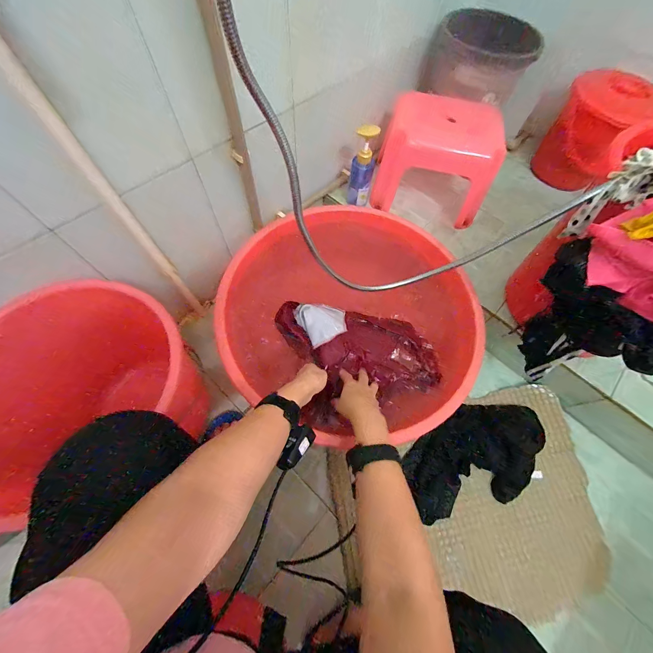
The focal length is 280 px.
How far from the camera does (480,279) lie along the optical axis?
70.4cm

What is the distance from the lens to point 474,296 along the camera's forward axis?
624mm

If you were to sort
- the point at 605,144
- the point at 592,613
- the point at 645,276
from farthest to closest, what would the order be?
the point at 605,144, the point at 592,613, the point at 645,276

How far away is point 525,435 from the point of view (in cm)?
69.3

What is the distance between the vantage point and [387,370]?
0.613 m

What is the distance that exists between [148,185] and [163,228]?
0.297ft

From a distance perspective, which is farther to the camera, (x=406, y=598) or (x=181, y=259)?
(x=181, y=259)

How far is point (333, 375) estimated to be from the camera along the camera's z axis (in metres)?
0.599

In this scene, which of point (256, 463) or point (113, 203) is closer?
point (256, 463)

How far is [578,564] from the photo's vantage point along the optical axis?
0.575 metres

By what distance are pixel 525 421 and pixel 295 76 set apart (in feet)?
3.009

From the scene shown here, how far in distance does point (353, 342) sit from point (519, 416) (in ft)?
1.558

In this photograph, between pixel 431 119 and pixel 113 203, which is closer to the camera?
pixel 113 203

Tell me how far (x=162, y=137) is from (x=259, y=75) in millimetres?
203

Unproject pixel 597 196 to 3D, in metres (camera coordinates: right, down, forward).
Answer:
(0.395, -0.189, 0.413)

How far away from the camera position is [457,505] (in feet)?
2.084

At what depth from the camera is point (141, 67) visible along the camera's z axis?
1.250 ft

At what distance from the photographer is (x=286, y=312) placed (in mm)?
641

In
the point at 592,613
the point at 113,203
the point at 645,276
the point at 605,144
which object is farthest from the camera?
the point at 605,144

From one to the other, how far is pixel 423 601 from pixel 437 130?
872 mm

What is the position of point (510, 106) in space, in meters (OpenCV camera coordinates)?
(0.682, -0.814, 1.048)

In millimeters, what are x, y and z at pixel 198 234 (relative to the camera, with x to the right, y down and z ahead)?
(-282, -202, 623)

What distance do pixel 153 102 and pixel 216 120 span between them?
0.354 feet
